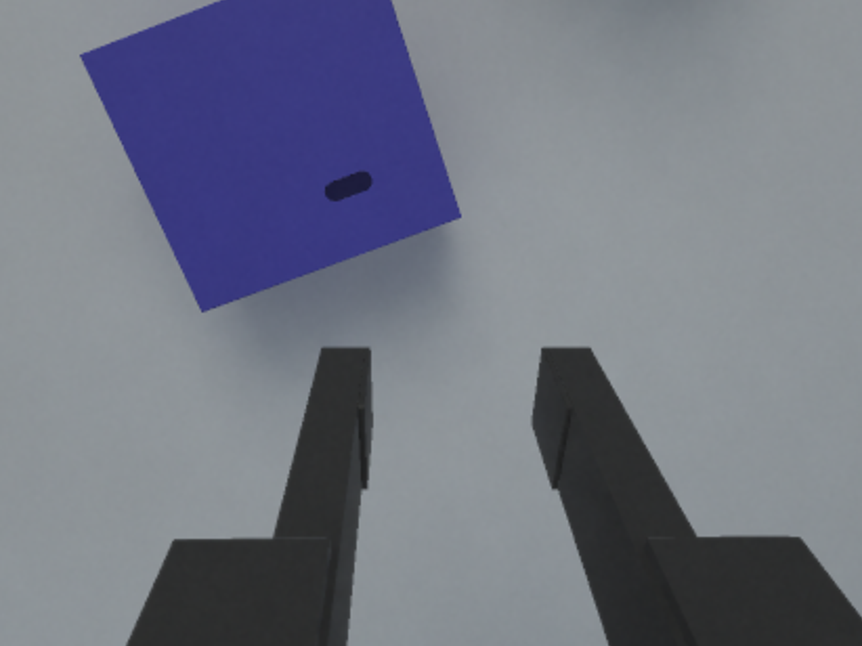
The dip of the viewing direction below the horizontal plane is 75 deg.
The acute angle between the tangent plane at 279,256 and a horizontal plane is 0 deg.
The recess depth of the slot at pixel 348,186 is 0.011 meters.
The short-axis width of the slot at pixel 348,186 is 0.007 meters.
